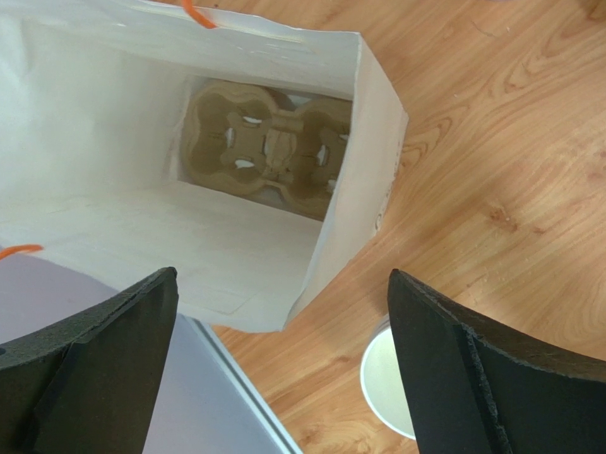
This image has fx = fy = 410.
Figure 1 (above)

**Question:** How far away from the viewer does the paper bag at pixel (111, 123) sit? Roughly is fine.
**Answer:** 32cm

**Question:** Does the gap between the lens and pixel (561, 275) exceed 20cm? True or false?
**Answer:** True

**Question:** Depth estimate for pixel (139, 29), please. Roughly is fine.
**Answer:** 22cm

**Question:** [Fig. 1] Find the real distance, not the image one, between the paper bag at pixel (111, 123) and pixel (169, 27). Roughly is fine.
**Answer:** 15cm

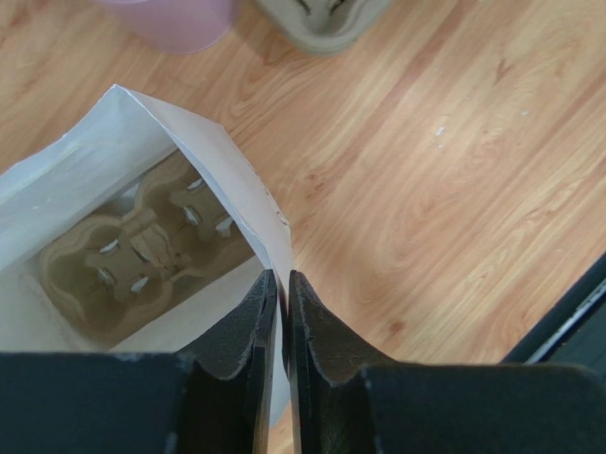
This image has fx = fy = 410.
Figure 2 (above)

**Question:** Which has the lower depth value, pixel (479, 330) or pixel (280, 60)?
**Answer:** Pixel (280, 60)

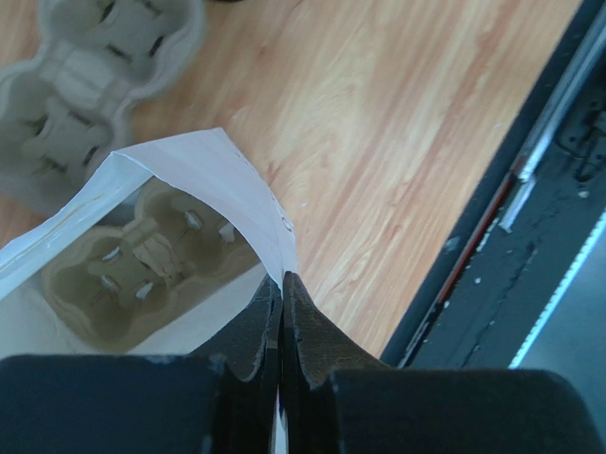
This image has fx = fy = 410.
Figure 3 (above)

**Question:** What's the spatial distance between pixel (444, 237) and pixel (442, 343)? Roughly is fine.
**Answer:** 13cm

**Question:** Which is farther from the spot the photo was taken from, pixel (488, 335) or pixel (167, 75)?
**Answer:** Pixel (488, 335)

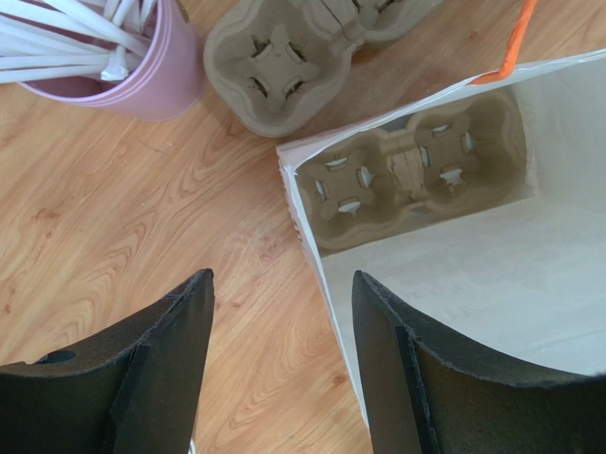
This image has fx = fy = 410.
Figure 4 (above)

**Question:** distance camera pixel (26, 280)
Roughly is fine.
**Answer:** 41cm

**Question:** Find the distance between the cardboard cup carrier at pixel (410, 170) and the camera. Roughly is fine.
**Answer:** 40cm

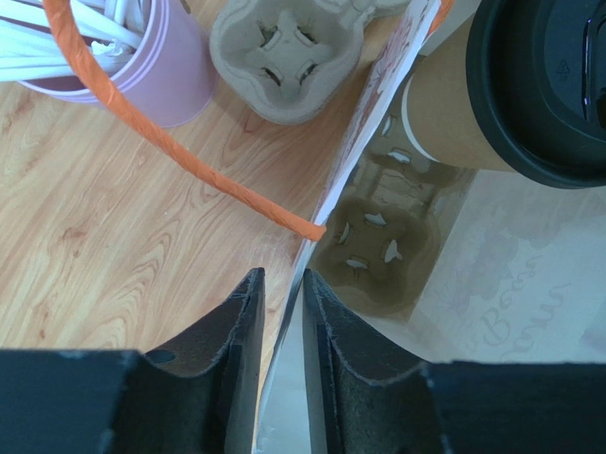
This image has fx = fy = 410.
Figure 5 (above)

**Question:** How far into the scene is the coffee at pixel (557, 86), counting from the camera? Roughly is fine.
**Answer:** 14cm

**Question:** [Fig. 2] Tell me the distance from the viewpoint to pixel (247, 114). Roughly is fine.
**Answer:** 37cm

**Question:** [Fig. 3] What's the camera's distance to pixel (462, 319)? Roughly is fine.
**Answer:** 48cm

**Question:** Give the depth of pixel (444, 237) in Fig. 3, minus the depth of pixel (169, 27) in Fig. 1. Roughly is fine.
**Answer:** 26cm

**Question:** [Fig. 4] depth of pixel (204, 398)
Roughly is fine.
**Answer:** 45cm

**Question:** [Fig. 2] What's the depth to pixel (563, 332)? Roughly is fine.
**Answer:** 44cm

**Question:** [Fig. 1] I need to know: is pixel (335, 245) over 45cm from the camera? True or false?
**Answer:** False

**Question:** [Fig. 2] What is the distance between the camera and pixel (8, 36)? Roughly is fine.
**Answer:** 35cm

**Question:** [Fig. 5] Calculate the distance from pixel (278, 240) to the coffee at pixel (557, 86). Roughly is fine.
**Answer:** 29cm

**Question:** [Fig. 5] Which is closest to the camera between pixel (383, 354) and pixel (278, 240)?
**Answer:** Pixel (383, 354)

